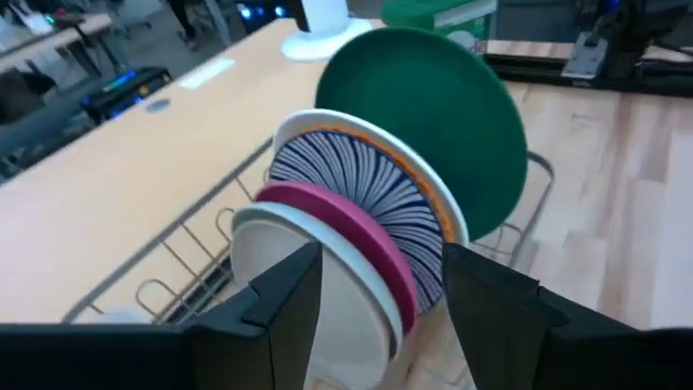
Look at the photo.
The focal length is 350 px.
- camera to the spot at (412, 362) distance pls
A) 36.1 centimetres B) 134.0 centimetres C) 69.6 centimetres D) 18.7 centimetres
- A)
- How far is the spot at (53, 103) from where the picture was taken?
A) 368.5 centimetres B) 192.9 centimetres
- B)
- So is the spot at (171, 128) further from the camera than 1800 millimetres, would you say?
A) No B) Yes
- A)
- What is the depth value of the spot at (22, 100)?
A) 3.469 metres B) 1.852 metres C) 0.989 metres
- B)
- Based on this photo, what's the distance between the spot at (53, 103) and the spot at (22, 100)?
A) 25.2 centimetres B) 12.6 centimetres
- B)
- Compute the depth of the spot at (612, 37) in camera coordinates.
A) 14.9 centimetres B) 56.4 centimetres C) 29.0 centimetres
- B)
